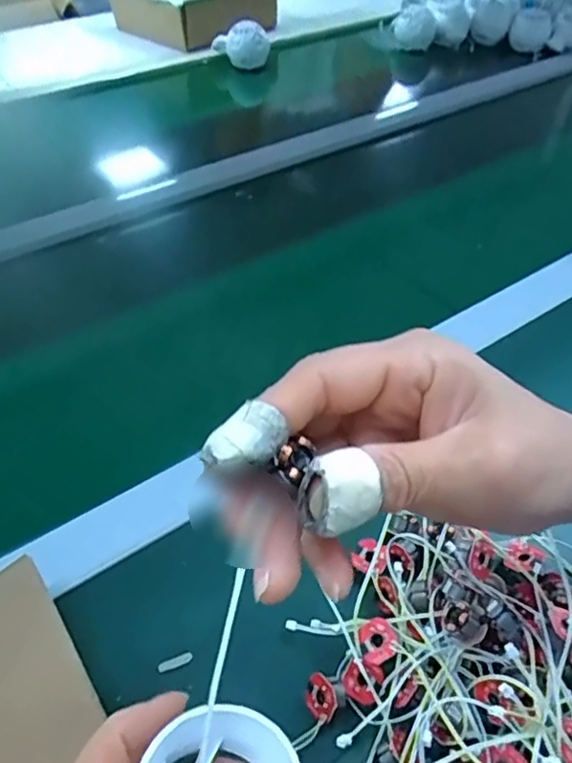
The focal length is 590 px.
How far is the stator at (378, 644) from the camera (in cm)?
29.5
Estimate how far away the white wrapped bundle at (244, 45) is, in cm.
91.7
